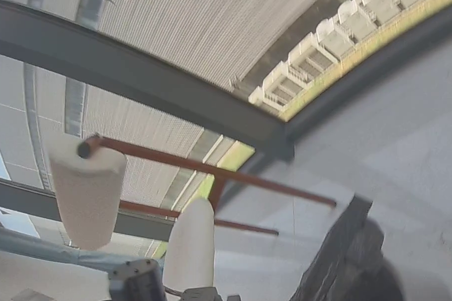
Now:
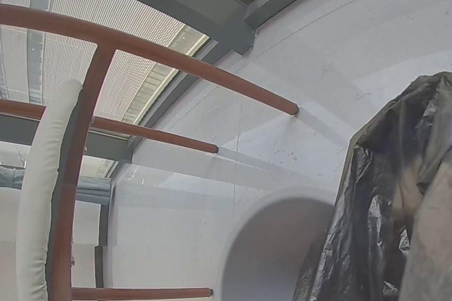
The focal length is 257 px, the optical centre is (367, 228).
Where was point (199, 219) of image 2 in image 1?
[267, 285]
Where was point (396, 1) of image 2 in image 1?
[387, 121]
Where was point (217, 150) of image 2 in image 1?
[278, 233]
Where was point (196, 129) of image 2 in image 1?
[260, 219]
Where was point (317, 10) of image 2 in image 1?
[337, 129]
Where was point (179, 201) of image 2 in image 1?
[247, 273]
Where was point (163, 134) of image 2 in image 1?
[240, 225]
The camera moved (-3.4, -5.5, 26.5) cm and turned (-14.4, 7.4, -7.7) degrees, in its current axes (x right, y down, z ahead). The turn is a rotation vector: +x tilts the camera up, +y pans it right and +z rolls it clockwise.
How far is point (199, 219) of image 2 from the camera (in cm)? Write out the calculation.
Match in image 1: (267, 285)
Lens distortion: too large to triangulate
Estimated depth ≈ 73.3 cm
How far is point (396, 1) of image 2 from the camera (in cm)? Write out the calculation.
Match in image 1: (387, 121)
Lens distortion: too large to triangulate
Estimated depth ≈ 42.8 cm
